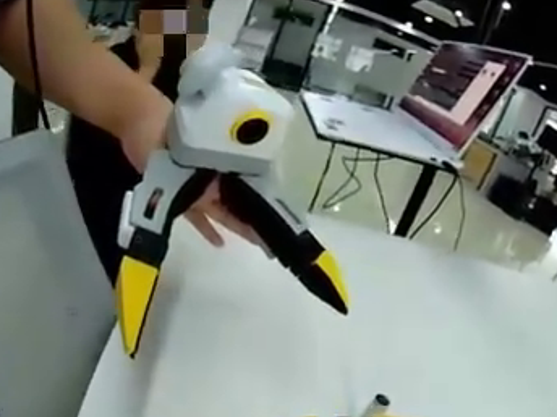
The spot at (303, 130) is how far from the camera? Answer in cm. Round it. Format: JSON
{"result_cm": 404}
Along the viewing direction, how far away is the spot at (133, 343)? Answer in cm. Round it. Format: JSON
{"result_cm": 15}
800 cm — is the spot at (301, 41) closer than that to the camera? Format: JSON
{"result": true}
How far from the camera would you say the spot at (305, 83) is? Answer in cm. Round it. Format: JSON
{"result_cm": 533}
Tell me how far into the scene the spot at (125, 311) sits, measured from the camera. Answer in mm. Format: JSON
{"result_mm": 155}
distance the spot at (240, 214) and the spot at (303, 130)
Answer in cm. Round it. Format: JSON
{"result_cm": 390}
